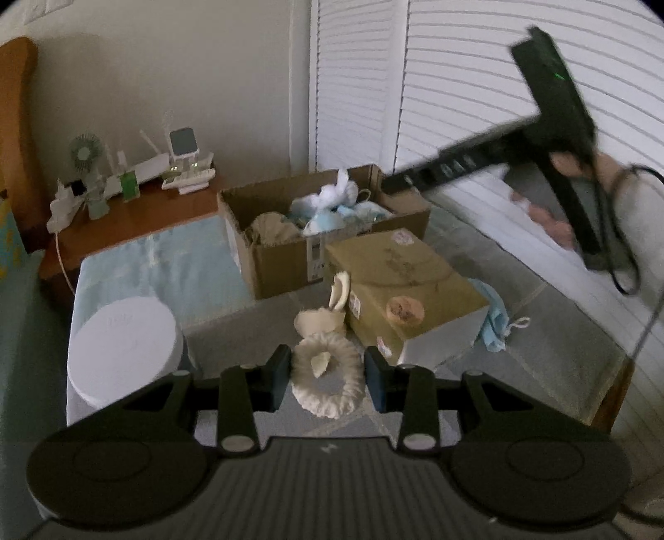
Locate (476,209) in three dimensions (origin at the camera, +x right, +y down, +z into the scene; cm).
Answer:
(23.7, -11.1, 44.7)

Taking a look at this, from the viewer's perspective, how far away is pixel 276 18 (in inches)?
27.12

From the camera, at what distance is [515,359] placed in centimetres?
25.6

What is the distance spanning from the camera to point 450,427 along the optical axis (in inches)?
8.18

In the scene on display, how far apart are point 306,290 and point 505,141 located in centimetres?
24.0

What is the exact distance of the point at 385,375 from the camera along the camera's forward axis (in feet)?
0.336

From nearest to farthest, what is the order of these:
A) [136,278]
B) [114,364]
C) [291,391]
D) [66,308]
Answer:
[114,364] < [291,391] < [136,278] < [66,308]

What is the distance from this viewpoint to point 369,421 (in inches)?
8.58

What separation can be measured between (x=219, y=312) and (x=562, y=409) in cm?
35.3

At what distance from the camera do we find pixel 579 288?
311 mm

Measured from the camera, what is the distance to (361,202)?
0.410 m

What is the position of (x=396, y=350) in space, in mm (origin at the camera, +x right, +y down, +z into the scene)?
(49, 51, 216)

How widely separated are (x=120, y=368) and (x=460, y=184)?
1.671 ft

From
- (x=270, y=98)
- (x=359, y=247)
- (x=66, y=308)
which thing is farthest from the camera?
(x=270, y=98)

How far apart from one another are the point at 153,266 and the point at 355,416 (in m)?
0.305

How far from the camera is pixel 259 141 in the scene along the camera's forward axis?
0.928 metres

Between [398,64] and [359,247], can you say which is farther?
[398,64]

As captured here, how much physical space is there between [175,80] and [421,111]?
695 millimetres

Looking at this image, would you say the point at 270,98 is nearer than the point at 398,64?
No

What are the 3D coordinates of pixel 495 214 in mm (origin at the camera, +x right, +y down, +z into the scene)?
(254, -99, 415)

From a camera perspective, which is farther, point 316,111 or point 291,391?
point 316,111

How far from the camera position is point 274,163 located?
1.006 meters

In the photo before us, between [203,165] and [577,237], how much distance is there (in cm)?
81.3
